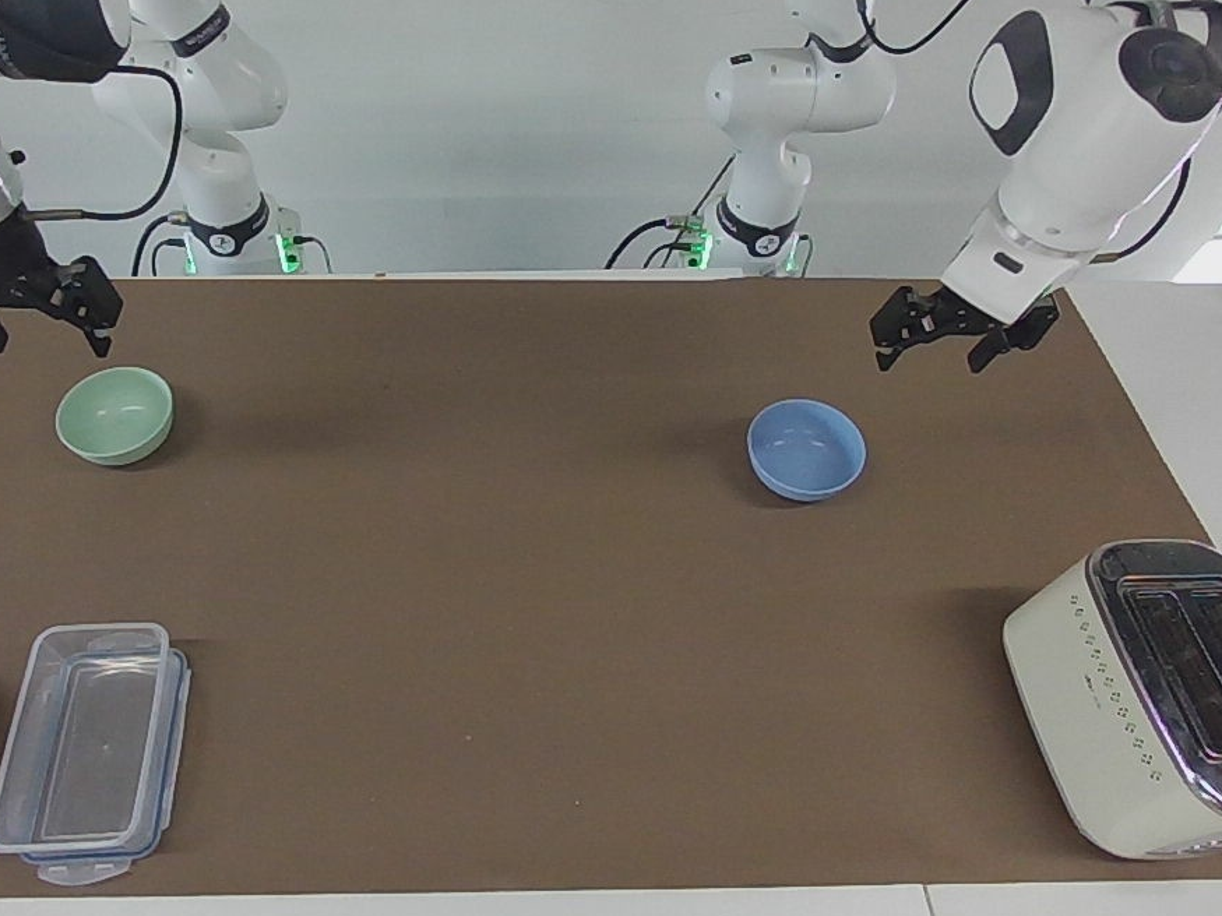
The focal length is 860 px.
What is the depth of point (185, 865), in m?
0.793
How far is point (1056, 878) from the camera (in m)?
0.804
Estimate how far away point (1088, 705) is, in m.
0.787
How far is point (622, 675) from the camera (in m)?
0.908
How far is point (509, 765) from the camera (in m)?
0.853
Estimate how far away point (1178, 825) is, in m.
0.713
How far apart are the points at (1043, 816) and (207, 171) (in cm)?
124.7
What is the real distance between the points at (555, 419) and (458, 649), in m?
0.333
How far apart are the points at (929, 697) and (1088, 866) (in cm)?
19.1
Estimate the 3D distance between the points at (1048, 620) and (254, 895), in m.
0.806
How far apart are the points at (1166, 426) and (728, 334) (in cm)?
57.4
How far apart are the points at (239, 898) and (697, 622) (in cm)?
53.1
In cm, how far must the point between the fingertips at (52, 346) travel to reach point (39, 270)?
11.5
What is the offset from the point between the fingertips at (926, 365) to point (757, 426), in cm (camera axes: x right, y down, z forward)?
-10.2, 5.6, 21.3
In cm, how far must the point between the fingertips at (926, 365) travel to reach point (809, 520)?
24.8
